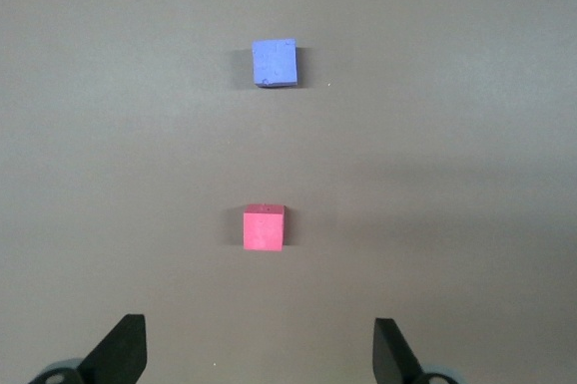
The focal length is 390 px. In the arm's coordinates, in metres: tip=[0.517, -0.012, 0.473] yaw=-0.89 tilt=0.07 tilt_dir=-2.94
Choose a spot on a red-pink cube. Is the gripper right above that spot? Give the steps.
Red-pink cube: at (263, 218)
Spot straight below the gripper: (288, 187)
Offset right in the picture ≈ -0.037 m
Offset up in the picture ≈ -0.039 m
Picture right, in the arm's axes = (cos(yaw), sin(yaw)) = (cos(-0.89), sin(-0.89)) = (0.629, -0.777)
Picture up, in the arm's axes = (-sin(yaw), cos(yaw)) = (0.777, 0.629)
Move = offset right × picture right + offset up × picture up = -0.037 × (0.629, -0.777) + (-0.039) × (0.777, 0.629) = (-0.054, 0.004) m
New position = tip + move = (0.517, -0.012) + (-0.054, 0.004) = (0.463, -0.008) m
Distance to move = √((-0.054)² + 0.004²) = 0.054 m
Lined up (within 0.02 m)? 0.054 ≥ 0.02, so no
